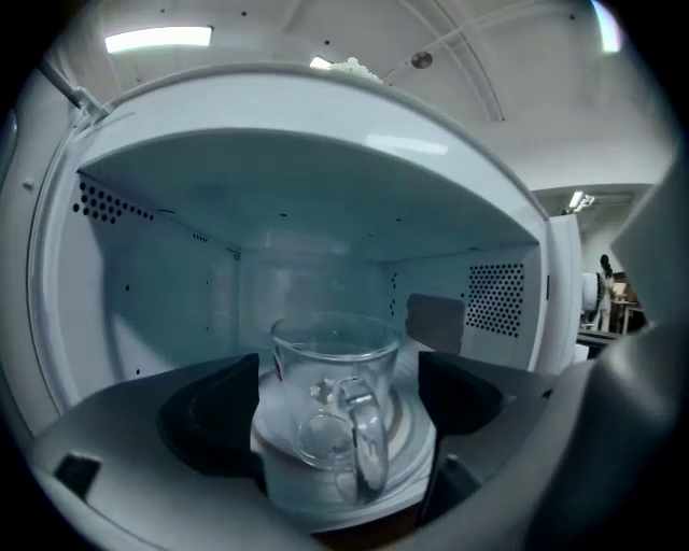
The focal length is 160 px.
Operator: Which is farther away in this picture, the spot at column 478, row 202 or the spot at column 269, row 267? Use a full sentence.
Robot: Comparing the spot at column 269, row 267 and the spot at column 478, row 202, the more distant object is the spot at column 269, row 267.
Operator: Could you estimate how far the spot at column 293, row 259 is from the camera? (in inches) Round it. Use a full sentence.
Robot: The camera is separated from the spot at column 293, row 259 by 11in.
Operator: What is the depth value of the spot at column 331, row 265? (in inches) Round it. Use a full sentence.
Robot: In this image, the depth of the spot at column 331, row 265 is roughly 12in.
